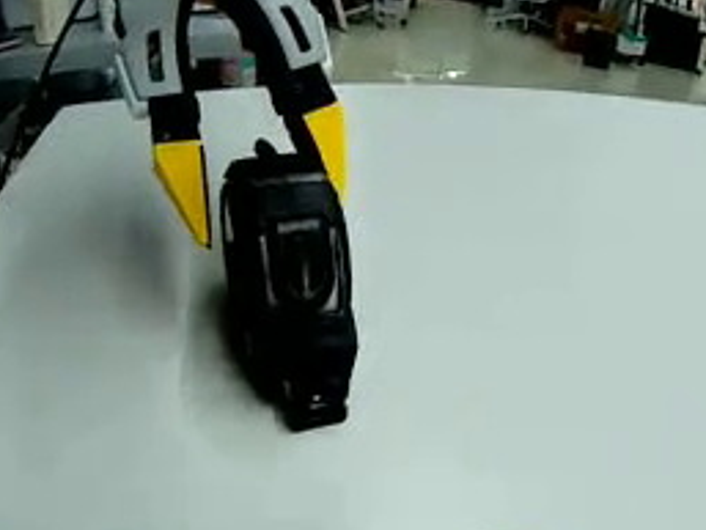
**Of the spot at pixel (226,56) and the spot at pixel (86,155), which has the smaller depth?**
The spot at pixel (86,155).

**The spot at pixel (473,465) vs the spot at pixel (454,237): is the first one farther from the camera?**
No.

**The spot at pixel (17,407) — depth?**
21.9cm.

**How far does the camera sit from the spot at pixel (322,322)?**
21.7cm.

